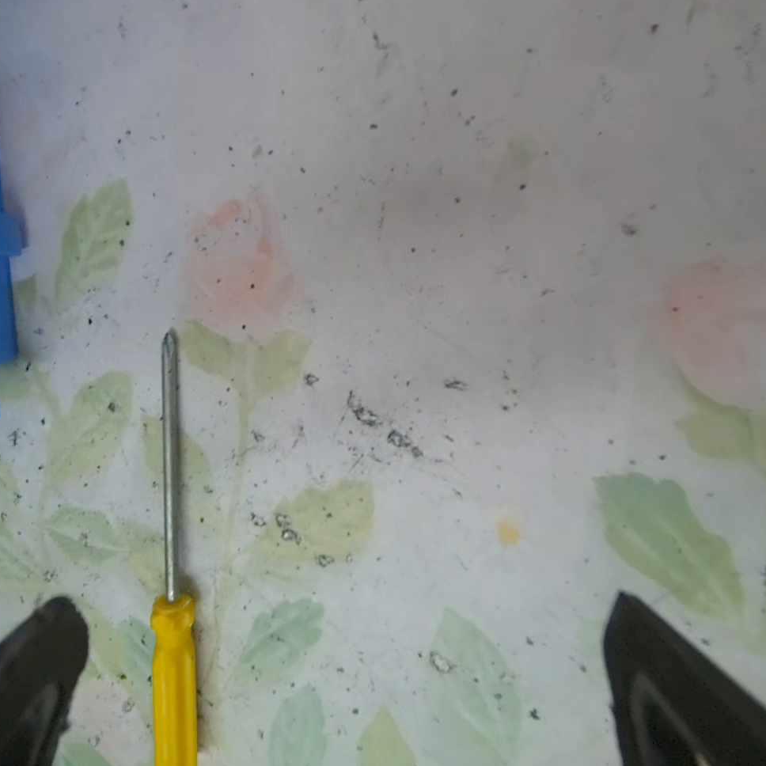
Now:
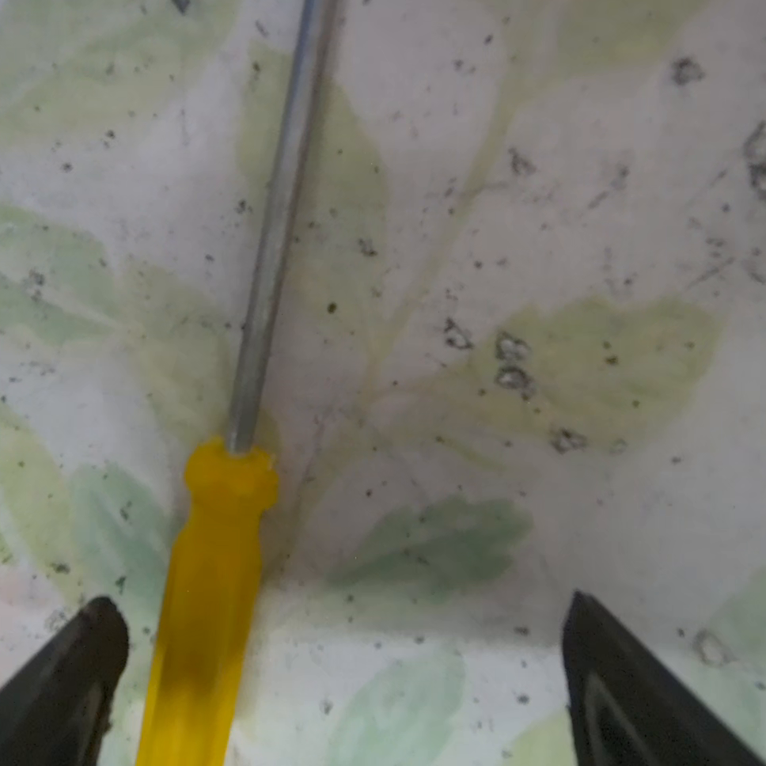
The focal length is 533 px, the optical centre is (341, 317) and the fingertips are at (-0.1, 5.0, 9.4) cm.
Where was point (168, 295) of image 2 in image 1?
[136, 530]
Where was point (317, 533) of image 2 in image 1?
[228, 634]
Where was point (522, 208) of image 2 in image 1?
[265, 455]
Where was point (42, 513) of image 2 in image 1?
[109, 649]
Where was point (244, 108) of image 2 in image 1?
[144, 443]
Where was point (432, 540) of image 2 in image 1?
[281, 627]
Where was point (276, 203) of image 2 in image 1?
[166, 479]
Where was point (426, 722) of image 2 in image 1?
[312, 734]
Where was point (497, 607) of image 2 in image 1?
[323, 658]
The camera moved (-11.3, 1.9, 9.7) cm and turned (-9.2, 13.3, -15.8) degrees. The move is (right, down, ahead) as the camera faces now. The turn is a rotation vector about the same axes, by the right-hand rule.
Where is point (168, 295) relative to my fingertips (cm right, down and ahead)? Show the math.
Same point in image 1: (136, 530)
Lens distortion: small
Corrected for the turn = (136, 530) rotated by (9.2, -13.3, 15.8) degrees = (-54, 372)
Disparity in x = -54 - 168 = -222 px
Pixels from centre = -54 - 341 = -395 px
Depth = (focal length * move right - pixels from centre * move ahead) / disparity = (533 * (-11.3) - (-395) * 9.7) / (-222) = (-6022.9 - (-3831.5)) / (-222) = -2191.4 / (-222) = 9.9 cm
Right of the camera = (x - centre x) * depth / focal length = (168 - 341) * 9.9 / 533 = -3.2 cm
Down from the camera = (y - centre y) * depth / focal length = (295 - 317) * 9.9 / 533 = -0.4 cm
From the fingertips = (right, down, depth) - fingertips = (-3.2, -0.4, 9.9) - (-0.1, 5.0, 9.4) = (-3.1, -5.4, 0.5) cm
If I closed now, would that point be between the fingertips? no
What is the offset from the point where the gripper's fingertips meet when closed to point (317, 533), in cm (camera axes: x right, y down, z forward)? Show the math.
Same point in image 1: (228, 634)
Lens distortion: small
Corrected for the turn = (228, 634) rotated by (9.2, -13.3, 15.8) degrees = (30, 493)
Disparity in x = 30 - 317 = -287 px
Pixels from centre = 30 - 341 = -311 px
Depth = (focal length * move right - pixels from centre * move ahead) / disparity = (533 * (-11.3) - (-311) * 9.7) / (-287) = (-6022.9 - (-3016.7)) / (-287) = -3006.2 / (-287) = 10.5 cm
Right of the camera ≈ -0.5 cm
Down from the camera ≈ 4.0 cm
From the fingertips = (right, down, depth) - fingertips = (-0.5, 4.0, 10.5) - (-0.1, 5.0, 9.4) = (-0.4, -1.0, 1.1) cm
If I closed now, would that point be between the fingertips? maybe
